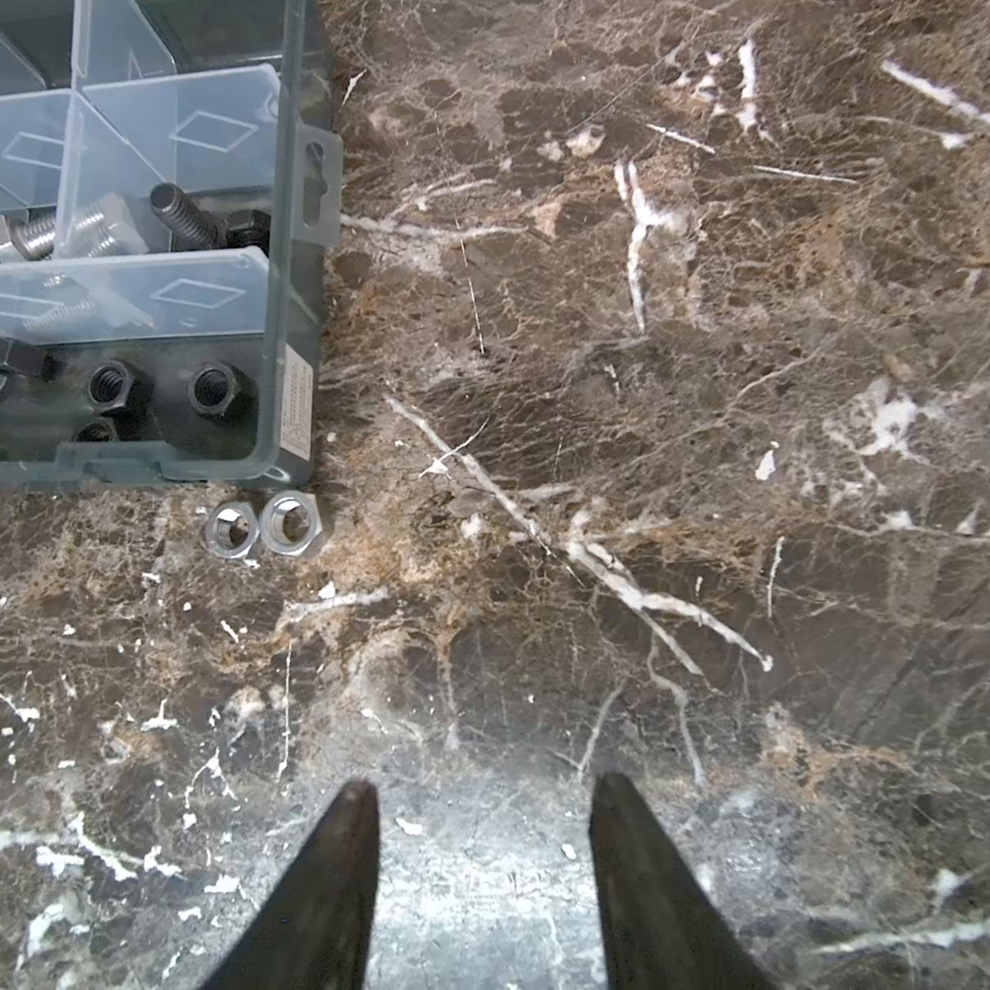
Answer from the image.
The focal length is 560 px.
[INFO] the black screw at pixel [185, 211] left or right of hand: Left.
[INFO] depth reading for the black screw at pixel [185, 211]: 21.4 cm.
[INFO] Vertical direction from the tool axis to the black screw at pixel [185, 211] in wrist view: Up.
